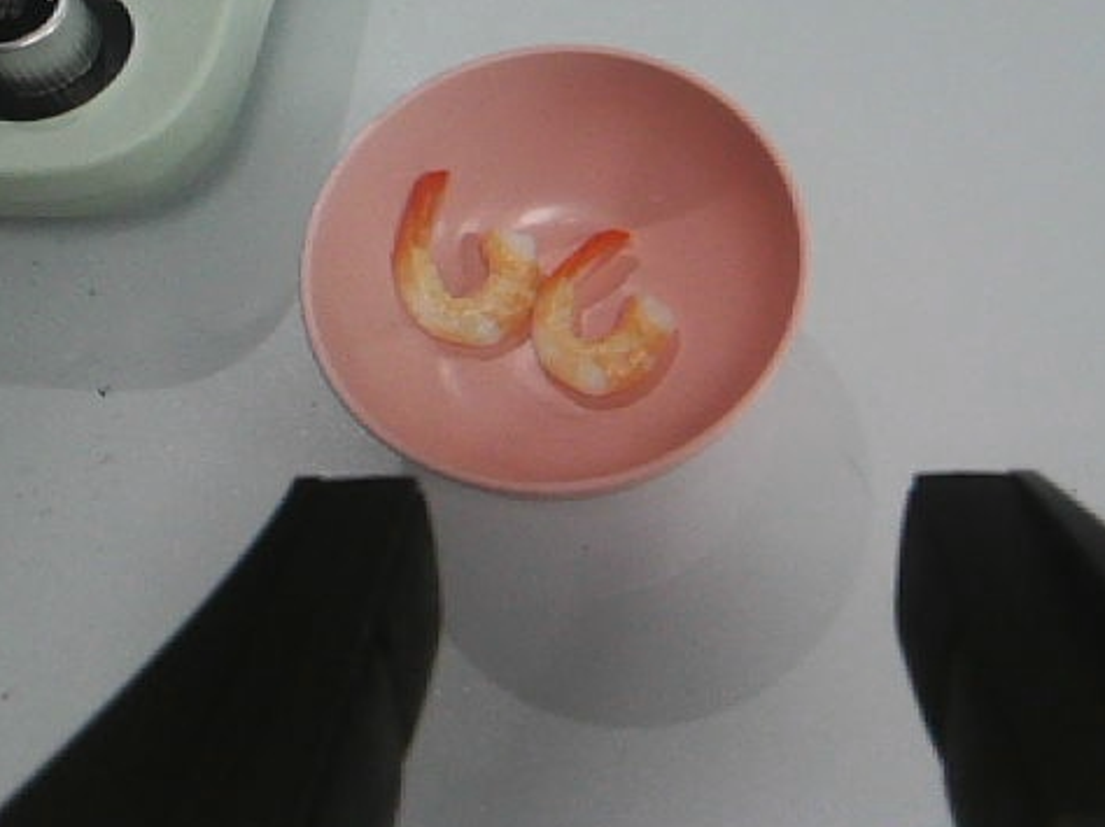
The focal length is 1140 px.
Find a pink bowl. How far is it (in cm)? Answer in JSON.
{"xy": [562, 143], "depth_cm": 35.1}
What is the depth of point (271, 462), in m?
0.34
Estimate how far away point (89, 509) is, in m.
0.34
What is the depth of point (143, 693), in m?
0.08
